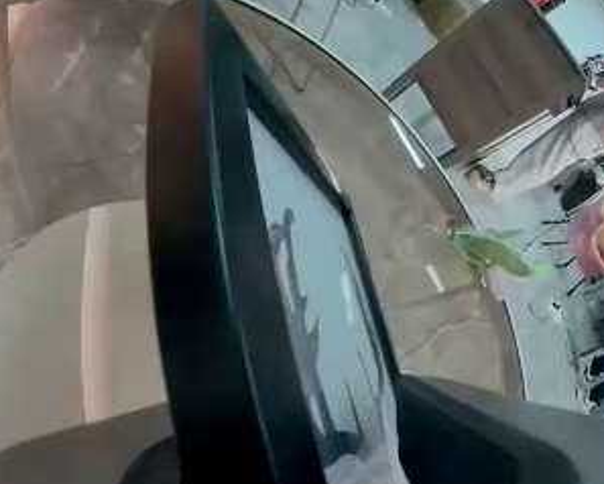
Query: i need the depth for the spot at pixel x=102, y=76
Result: approx. 23.7in
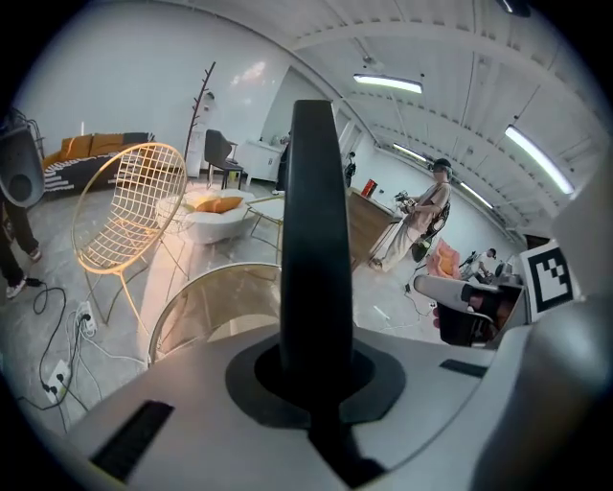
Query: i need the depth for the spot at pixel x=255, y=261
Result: approx. 44.3in
